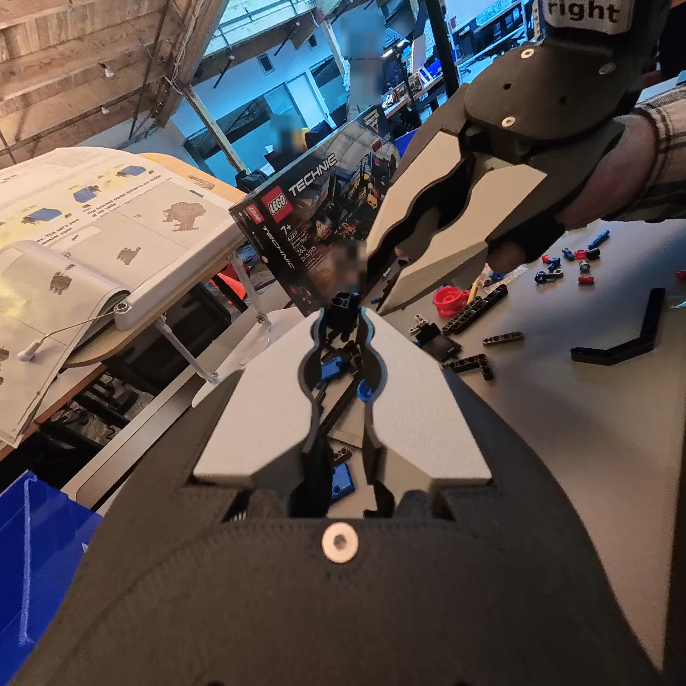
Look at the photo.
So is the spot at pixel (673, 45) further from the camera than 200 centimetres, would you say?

no

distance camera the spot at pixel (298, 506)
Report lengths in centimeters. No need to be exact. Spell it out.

twenty-two centimetres

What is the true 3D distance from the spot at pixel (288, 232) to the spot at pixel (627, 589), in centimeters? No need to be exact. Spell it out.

thirty-seven centimetres

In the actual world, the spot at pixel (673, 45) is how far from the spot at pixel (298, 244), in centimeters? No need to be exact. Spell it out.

one hundred sixty-seven centimetres

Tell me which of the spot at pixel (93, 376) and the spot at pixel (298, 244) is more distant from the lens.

the spot at pixel (93, 376)

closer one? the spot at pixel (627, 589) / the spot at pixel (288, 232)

the spot at pixel (627, 589)

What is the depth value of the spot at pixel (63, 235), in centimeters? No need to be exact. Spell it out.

thirty-four centimetres

